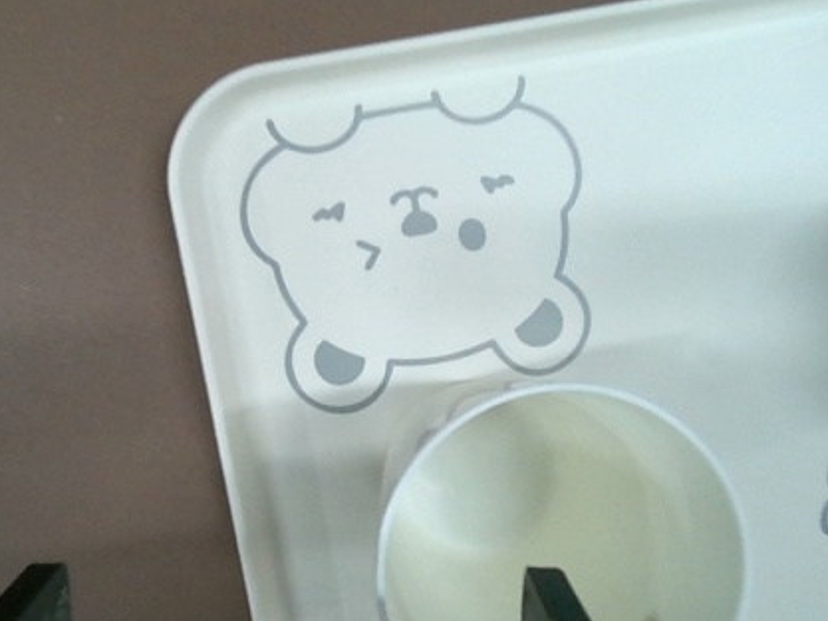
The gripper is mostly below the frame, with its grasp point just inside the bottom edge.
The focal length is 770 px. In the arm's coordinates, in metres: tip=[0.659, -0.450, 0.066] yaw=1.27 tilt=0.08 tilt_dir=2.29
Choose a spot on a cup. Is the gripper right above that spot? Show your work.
Cup: at (511, 479)
Spot straight below the gripper: (300, 519)
Offset right in the image ≈ 0.065 m
Offset up in the image ≈ 0.011 m
Image right, in the arm's axes = (cos(yaw), sin(yaw)) = (cos(1.27), sin(1.27)) = (0.296, 0.955)
Image up, in the arm's axes = (-sin(yaw), cos(yaw)) = (-0.955, 0.296)
Move = offset right × image right + offset up × image up = 0.065 × (0.296, 0.955) + 0.011 × (-0.955, 0.296) = (0.009, 0.065) m
Goal = tip + move = (0.659, -0.450) + (0.009, 0.065) = (0.668, -0.385) m
Distance to move = √(0.009² + 0.065²) = 0.066 m
Lined up (within 0.02 m)? 0.066 ≥ 0.02, so no
